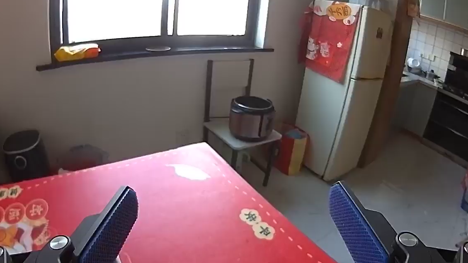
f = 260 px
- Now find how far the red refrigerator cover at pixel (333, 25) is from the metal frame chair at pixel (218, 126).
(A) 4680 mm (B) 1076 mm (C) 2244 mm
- B
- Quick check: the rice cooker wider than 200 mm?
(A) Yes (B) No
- A
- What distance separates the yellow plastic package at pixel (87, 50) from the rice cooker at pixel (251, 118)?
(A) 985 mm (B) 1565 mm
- A
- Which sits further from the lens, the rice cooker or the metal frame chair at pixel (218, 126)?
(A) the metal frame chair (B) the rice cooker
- A
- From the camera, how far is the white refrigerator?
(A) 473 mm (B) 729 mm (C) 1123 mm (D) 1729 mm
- D
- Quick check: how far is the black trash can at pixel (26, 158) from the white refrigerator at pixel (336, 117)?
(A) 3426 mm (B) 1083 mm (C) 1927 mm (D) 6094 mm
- C
